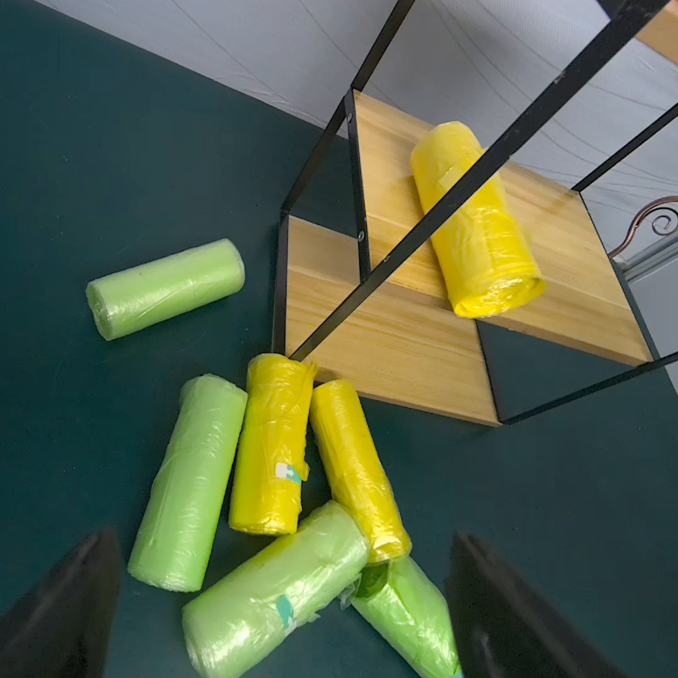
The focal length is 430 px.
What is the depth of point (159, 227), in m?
0.445
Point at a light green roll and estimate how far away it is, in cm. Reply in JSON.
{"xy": [142, 295], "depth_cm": 35.7}
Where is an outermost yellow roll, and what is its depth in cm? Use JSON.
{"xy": [362, 491], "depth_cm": 34.3}
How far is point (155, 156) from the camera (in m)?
0.488
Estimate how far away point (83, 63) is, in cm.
51.2
